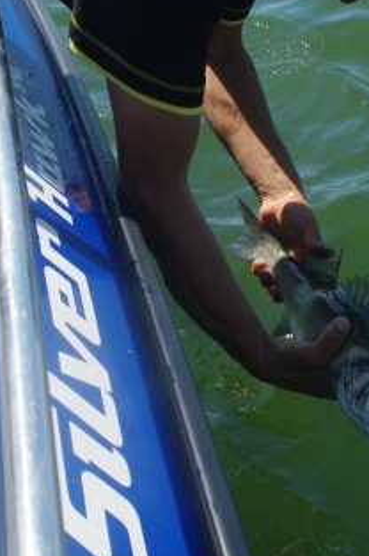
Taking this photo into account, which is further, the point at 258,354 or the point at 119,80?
the point at 258,354

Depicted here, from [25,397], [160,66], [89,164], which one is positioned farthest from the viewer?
[89,164]

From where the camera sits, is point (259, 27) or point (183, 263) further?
point (259, 27)

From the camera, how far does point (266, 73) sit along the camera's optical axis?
20.8 feet

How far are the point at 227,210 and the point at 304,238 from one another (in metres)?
1.51

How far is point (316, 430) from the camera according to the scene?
12.1 ft

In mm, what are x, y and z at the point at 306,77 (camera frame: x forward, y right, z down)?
(6329, 816, -1345)

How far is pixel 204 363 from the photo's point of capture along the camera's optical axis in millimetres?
3925

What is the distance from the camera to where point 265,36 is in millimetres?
6830

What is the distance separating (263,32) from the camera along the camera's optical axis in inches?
271

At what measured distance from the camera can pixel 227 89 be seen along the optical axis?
343 centimetres

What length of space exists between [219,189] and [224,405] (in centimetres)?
168

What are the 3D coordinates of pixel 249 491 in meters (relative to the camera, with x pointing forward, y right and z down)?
(3.43, 0.23, 0.77)

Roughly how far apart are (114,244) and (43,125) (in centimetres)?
64

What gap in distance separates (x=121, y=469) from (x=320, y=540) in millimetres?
1469

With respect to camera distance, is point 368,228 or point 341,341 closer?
point 341,341

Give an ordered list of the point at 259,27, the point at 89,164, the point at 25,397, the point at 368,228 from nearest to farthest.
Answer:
the point at 25,397 < the point at 89,164 < the point at 368,228 < the point at 259,27

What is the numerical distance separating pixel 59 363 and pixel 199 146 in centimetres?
336

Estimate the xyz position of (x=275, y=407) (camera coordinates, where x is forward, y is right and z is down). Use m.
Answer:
(3.77, 0.36, 0.51)

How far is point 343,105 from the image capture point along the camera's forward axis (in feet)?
19.7

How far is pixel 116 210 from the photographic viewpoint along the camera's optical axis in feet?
9.51

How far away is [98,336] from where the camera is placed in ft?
7.83

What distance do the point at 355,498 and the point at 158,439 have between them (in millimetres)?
1482
